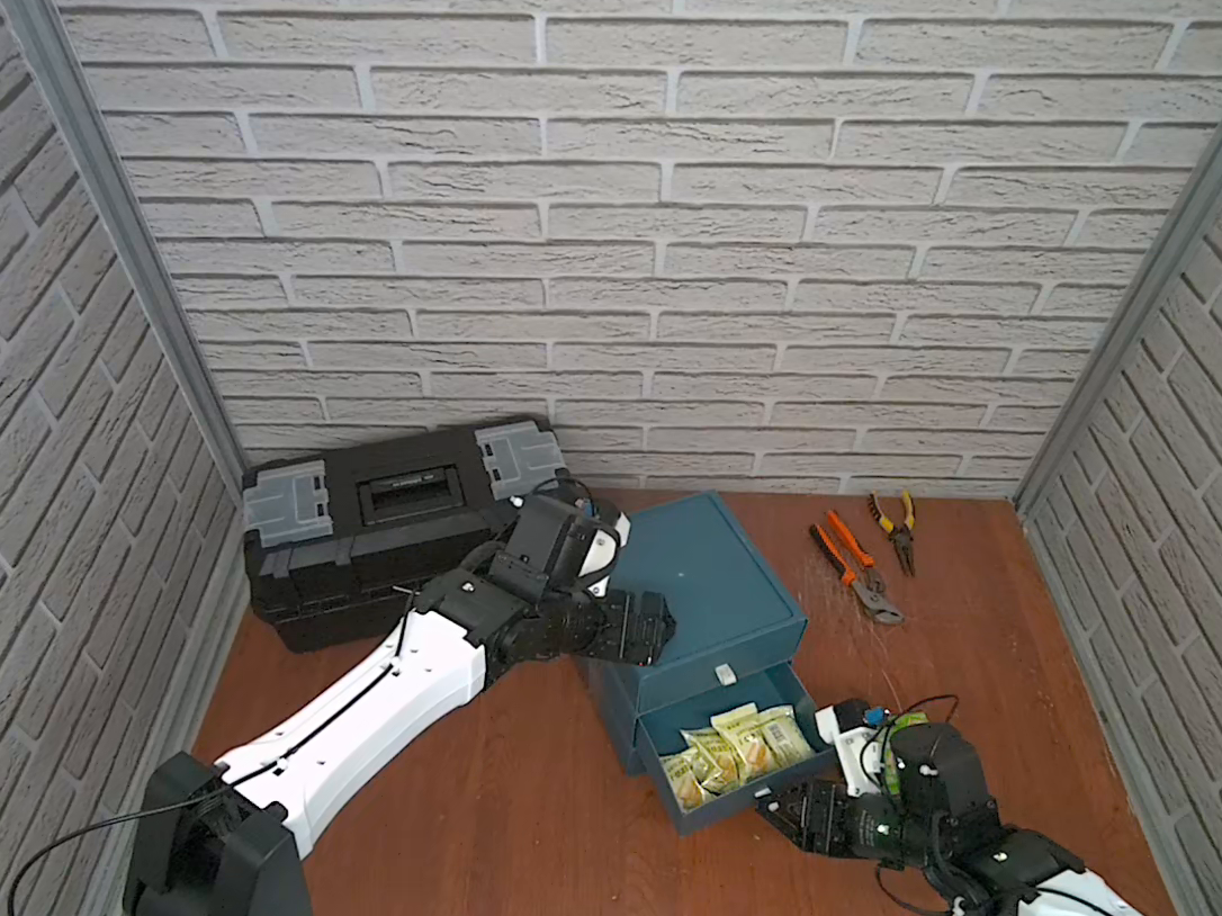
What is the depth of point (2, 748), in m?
0.757
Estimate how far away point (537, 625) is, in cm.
60.9
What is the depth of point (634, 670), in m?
0.782
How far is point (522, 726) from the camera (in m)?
1.001
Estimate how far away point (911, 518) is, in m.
1.205
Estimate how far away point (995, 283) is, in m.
1.003
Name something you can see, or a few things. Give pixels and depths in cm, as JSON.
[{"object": "yellow handled pliers", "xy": [904, 535], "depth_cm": 118.5}, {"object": "orange handled pliers", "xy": [857, 568], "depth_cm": 114.5}, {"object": "black plastic toolbox", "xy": [335, 546], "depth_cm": 93.8}]
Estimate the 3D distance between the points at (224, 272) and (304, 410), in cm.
21.6
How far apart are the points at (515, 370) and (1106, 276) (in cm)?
74.4
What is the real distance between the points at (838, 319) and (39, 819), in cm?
106.3
